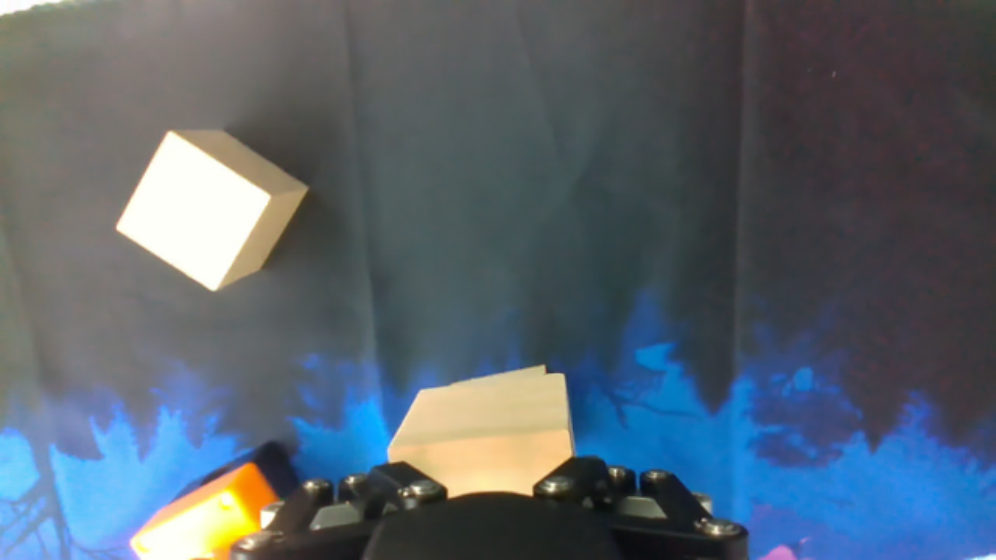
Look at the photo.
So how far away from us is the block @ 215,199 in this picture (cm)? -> 36.0 cm, roughly.
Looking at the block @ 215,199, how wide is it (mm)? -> Close to 77 mm.
